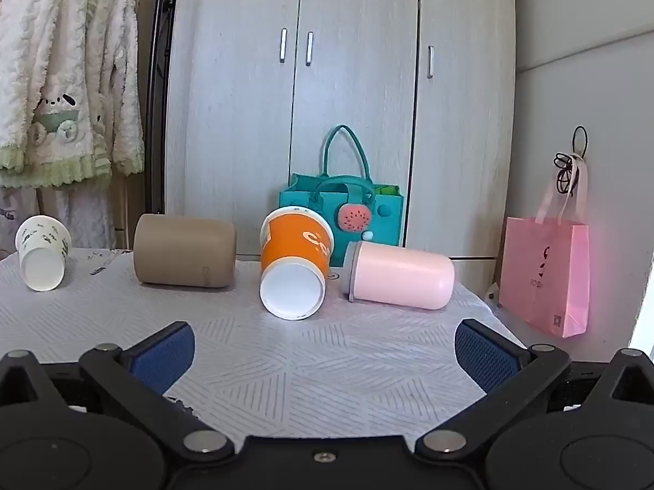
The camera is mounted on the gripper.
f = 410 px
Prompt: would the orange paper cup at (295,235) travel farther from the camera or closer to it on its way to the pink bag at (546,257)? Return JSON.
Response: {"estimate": "farther"}

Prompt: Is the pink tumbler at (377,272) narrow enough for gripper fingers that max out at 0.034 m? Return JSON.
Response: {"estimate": false}

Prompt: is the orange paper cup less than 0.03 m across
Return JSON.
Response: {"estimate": false}

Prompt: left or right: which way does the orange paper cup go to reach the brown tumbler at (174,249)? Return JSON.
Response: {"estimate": "left"}

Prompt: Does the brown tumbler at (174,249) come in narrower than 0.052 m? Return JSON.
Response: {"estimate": false}

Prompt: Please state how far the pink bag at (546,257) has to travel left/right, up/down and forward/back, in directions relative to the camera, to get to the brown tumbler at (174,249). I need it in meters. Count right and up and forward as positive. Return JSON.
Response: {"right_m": -0.709, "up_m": 0.044, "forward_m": -0.508}

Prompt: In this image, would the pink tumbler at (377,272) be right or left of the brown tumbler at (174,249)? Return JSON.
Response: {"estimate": "right"}

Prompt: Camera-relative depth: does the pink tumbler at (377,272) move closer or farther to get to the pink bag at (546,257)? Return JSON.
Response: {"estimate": "farther"}

